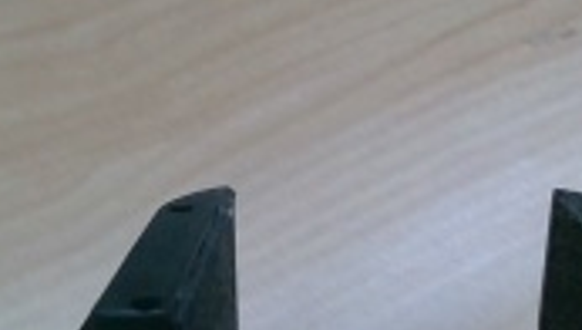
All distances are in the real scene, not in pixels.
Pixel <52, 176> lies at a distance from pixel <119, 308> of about 145 millimeters.
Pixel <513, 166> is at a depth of 206 millimeters.
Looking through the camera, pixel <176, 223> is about 96 millimeters away.
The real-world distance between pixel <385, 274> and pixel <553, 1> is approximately 122 millimeters.
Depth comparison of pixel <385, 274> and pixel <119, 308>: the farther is pixel <385, 274>.
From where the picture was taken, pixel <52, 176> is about 211 millimeters away.
